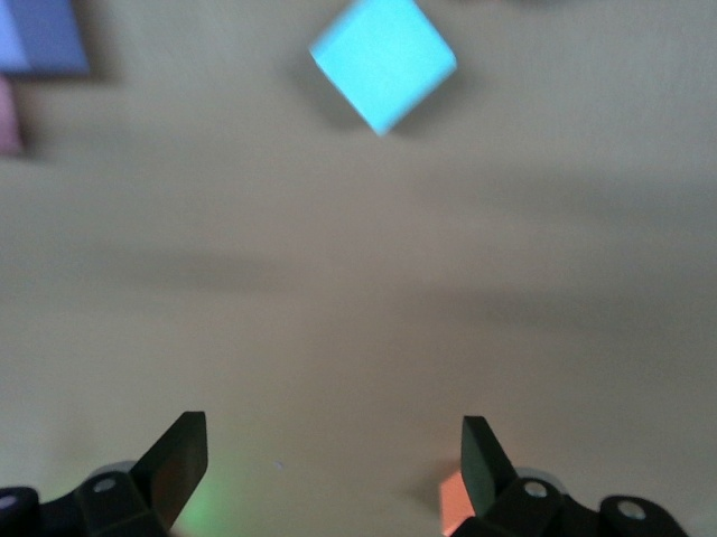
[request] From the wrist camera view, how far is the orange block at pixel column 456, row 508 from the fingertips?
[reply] Approximately 33.0 cm.
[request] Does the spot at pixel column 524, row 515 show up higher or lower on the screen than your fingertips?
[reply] Lower.
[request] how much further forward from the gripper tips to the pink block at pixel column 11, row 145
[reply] Approximately 17.5 cm.
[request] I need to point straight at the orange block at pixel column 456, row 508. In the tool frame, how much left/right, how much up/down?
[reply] Right by 10.3 cm / down by 19.3 cm.
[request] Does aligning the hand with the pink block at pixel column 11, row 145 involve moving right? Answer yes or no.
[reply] No.
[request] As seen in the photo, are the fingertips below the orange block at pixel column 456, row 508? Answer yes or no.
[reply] No.
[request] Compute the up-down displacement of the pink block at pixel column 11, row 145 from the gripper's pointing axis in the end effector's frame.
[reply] Up by 14.4 cm.
